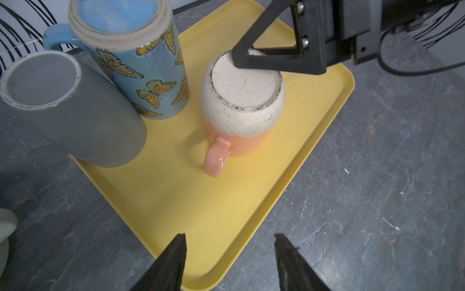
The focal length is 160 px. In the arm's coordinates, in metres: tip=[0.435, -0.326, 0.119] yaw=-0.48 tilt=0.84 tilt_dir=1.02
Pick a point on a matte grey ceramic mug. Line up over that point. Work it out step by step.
Matte grey ceramic mug: at (63, 98)
Going straight down, the gripper lands at: (221, 228)
Error right in the image ~ -0.122 m
Error up in the image ~ 0.090 m
Image right, in the arm's axes = (cos(yaw), sin(yaw)) = (cos(-0.48), sin(-0.48)) = (0.887, -0.462)
Image up, in the arm's axes = (-sin(yaw), cos(yaw)) = (0.462, 0.887)
Move = error right * image right + error up * image up = -0.122 * (0.887, -0.462) + 0.090 * (0.462, 0.887) = (-0.067, 0.136) m
Target = tip + move = (0.435, -0.326) + (-0.067, 0.136) = (0.368, -0.190) m
Distance to move = sqrt((-0.067)**2 + 0.136**2) = 0.152 m
Lined up before the move (within 0.02 m)? 0.152 >= 0.02, so no
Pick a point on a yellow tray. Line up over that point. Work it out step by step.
Yellow tray: at (165, 198)
Going straight down, the gripper lands at: (221, 228)
Error right in the image ~ -0.069 m
Error up in the image ~ 0.033 m
Image right, in the arm's axes = (cos(yaw), sin(yaw)) = (cos(-0.48), sin(-0.48)) = (0.887, -0.462)
Image up, in the arm's axes = (-sin(yaw), cos(yaw)) = (0.462, 0.887)
Move = error right * image right + error up * image up = -0.069 * (0.887, -0.462) + 0.033 * (0.462, 0.887) = (-0.046, 0.061) m
Target = tip + move = (0.435, -0.326) + (-0.046, 0.061) = (0.389, -0.265) m
Distance to move = sqrt((-0.046)**2 + 0.061**2) = 0.076 m
Lined up before the move (within 0.02 m)? 0.076 >= 0.02, so no
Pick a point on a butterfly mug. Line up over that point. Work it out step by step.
Butterfly mug: at (138, 56)
Going straight down, the gripper lands at: (221, 228)
Error right in the image ~ -0.077 m
Error up in the image ~ 0.132 m
Image right, in the arm's axes = (cos(yaw), sin(yaw)) = (cos(-0.48), sin(-0.48)) = (0.887, -0.462)
Image up, in the arm's axes = (-sin(yaw), cos(yaw)) = (0.462, 0.887)
Move = error right * image right + error up * image up = -0.077 * (0.887, -0.462) + 0.132 * (0.462, 0.887) = (-0.007, 0.153) m
Target = tip + move = (0.435, -0.326) + (-0.007, 0.153) = (0.428, -0.173) m
Distance to move = sqrt((-0.007)**2 + 0.153**2) = 0.153 m
Lined up before the move (within 0.02 m)? 0.153 >= 0.02, so no
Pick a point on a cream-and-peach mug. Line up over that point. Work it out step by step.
Cream-and-peach mug: at (243, 94)
Going straight down, the gripper lands at: (221, 228)
Error right in the image ~ 0.014 m
Error up in the image ~ 0.109 m
Image right, in the arm's axes = (cos(yaw), sin(yaw)) = (cos(-0.48), sin(-0.48)) = (0.887, -0.462)
Image up, in the arm's axes = (-sin(yaw), cos(yaw)) = (0.462, 0.887)
Move = error right * image right + error up * image up = 0.014 * (0.887, -0.462) + 0.109 * (0.462, 0.887) = (0.063, 0.090) m
Target = tip + move = (0.435, -0.326) + (0.063, 0.090) = (0.498, -0.236) m
Distance to move = sqrt(0.063**2 + 0.090**2) = 0.110 m
Lined up before the move (within 0.02 m)? 0.110 >= 0.02, so no
